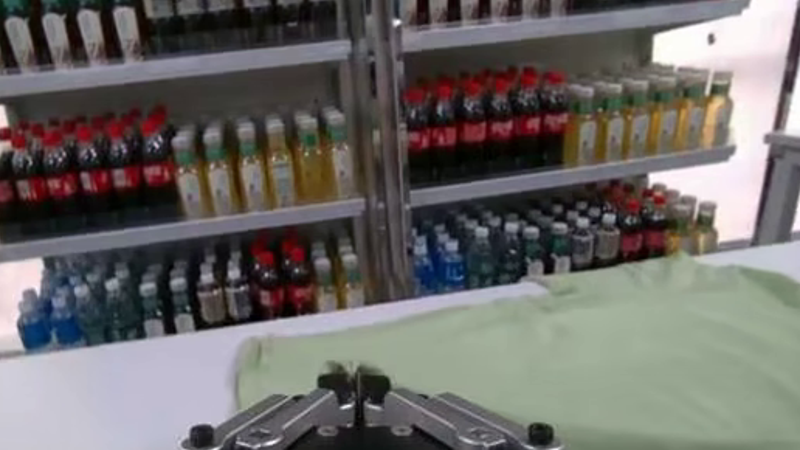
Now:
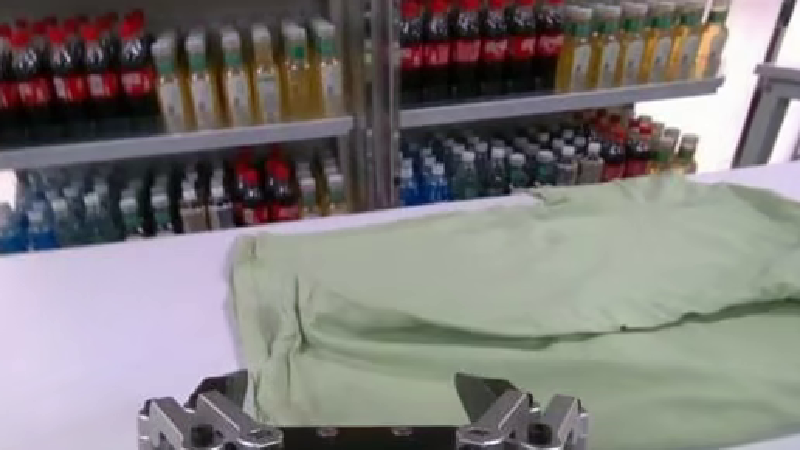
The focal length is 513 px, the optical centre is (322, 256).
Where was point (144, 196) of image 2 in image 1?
[164, 279]
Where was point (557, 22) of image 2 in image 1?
[560, 101]
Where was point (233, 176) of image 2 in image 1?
[249, 258]
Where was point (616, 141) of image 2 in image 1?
[631, 212]
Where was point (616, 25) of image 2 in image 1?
[619, 101]
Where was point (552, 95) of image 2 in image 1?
[562, 169]
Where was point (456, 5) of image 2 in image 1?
[461, 89]
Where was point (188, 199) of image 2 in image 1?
[205, 282]
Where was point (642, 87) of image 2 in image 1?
[651, 159]
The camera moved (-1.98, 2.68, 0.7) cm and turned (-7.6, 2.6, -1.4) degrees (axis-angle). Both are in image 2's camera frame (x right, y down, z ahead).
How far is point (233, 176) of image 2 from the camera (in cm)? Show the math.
In image 1: (249, 258)
Lens distortion: small
Without the rotation = (249, 258) rotated by (7.6, -2.6, 1.4) degrees = (225, 187)
Parallax in y = 187 - 176 = 11 px
Pixels from centre = 187 - 256 = -69 px
Depth = (focal length · move down - pixels from centre · move ahead) / parallax = (513 · 2.68 - (-69) · 0.7) / 11 = (1374.84 - (-48.3)) / 11 = 1423.14 / 11 = 129.4 cm
